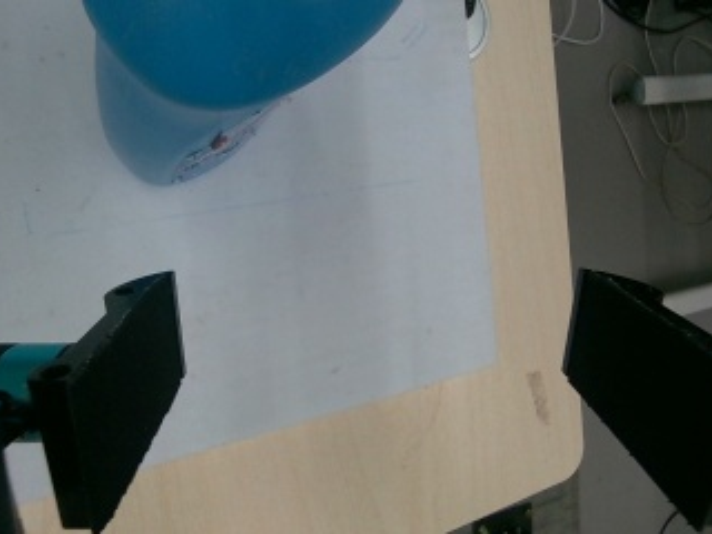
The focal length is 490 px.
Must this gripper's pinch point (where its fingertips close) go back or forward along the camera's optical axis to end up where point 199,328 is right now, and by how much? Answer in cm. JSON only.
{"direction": "forward", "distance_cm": 12.9}

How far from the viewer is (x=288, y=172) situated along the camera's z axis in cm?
25.6

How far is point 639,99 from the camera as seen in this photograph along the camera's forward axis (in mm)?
1129

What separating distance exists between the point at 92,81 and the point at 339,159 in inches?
5.01

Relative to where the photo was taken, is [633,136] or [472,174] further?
[633,136]

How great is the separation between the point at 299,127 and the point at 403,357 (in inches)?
5.75

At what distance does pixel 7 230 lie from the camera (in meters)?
0.203

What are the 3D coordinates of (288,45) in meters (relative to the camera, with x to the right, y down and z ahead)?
(-0.013, -0.041, 0.088)

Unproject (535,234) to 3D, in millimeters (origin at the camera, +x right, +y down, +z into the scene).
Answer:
(123, -22, 343)

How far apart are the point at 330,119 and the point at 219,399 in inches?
6.35

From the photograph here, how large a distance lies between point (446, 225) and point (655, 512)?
1.392 metres

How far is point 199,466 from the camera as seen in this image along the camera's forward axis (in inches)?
9.73

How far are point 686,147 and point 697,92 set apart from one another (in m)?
0.128

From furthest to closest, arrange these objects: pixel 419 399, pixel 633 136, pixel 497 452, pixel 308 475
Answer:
1. pixel 633 136
2. pixel 497 452
3. pixel 419 399
4. pixel 308 475

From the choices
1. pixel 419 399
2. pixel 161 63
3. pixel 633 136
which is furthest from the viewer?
pixel 633 136

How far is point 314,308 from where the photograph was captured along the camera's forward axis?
267 millimetres

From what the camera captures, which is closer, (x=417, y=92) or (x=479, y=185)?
(x=417, y=92)

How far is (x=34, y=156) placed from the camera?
0.206 m

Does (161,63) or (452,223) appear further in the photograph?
(452,223)

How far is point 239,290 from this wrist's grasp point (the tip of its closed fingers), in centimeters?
15.0

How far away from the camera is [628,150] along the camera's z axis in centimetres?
114.1

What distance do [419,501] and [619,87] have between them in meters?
1.130

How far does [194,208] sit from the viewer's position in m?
0.237

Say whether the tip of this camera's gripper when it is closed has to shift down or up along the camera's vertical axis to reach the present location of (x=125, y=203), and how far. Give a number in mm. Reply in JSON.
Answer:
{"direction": "up", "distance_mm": 37}

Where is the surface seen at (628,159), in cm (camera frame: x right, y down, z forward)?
(61.8, -24.6, 114.2)

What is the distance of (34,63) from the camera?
204mm

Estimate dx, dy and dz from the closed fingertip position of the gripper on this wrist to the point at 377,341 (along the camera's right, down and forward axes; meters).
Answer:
(0.011, 0.037, 0.173)
